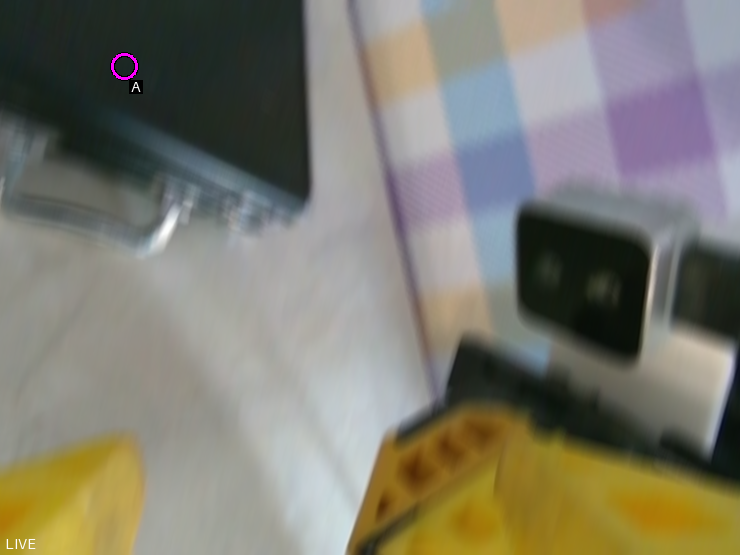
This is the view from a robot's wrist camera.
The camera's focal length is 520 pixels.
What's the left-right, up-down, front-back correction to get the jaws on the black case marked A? 95 mm to the left; 49 mm up; 209 mm forward
